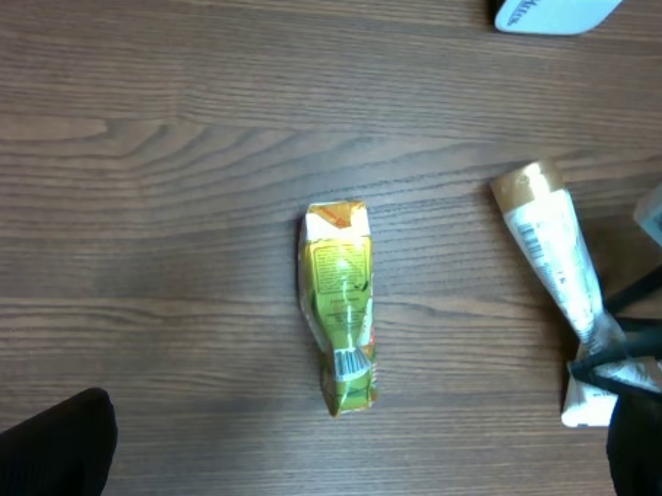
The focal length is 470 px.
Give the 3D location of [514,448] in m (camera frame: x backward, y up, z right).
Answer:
(-0.354, -0.155, 0.141)

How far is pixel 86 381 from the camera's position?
323 millimetres

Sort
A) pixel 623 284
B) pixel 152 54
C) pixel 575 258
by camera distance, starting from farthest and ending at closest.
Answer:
pixel 623 284 → pixel 152 54 → pixel 575 258

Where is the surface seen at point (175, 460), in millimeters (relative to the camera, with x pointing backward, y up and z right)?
(-327, -145, -106)

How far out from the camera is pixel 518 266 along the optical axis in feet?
1.19

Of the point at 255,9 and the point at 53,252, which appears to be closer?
the point at 53,252

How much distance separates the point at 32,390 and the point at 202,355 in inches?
4.34

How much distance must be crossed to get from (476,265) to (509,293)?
3.5 centimetres

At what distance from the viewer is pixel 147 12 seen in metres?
0.34

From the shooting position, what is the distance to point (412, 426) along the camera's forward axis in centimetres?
34.6

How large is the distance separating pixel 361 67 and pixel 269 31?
0.237ft

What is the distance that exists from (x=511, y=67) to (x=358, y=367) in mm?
267

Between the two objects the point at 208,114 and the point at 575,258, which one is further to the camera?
the point at 208,114

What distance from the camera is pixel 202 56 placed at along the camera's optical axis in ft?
1.13

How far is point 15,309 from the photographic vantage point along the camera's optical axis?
0.32m

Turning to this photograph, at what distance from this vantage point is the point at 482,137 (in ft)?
1.20

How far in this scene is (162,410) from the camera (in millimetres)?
328

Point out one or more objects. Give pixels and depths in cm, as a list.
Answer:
- tube (553,245): 31.7 cm
